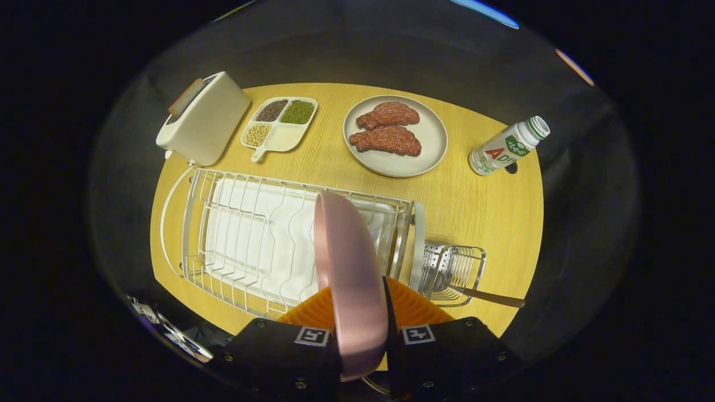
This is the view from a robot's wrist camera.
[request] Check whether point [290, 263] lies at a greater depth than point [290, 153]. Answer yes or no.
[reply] No.
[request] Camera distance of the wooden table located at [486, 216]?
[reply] 308mm.
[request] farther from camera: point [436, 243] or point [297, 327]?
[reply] Point [436, 243].
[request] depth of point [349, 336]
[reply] 61mm.
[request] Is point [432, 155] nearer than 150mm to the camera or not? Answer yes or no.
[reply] No.
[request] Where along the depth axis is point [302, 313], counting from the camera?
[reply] 84mm.
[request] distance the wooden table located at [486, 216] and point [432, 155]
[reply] 178mm.
